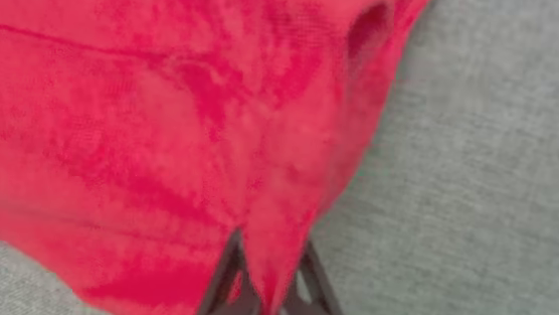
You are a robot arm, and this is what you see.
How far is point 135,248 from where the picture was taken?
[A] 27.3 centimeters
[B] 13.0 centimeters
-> B
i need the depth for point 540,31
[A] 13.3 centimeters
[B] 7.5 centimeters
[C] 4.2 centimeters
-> A
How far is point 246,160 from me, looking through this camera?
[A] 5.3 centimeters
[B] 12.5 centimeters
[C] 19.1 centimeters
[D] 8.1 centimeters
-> B
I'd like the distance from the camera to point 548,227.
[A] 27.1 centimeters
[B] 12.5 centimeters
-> B
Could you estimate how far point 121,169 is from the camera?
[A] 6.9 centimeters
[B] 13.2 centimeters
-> B
